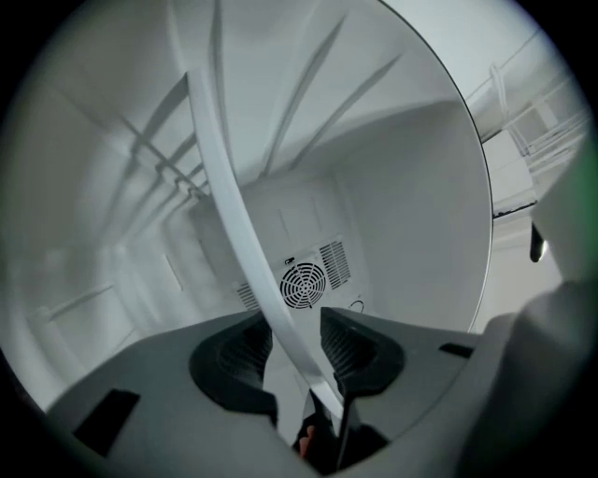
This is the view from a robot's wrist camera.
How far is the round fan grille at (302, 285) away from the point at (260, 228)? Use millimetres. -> About 121 mm
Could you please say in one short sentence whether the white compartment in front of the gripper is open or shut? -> The white compartment is open.
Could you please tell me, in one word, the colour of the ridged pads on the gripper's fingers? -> Black
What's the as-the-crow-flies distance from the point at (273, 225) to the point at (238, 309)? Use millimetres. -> About 155 mm
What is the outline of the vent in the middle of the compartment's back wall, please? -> Round, like a circle
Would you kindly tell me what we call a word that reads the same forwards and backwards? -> A palindrome
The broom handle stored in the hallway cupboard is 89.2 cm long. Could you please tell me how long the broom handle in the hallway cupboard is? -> 89.2 cm
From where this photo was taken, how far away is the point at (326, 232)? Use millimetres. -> About 254 mm
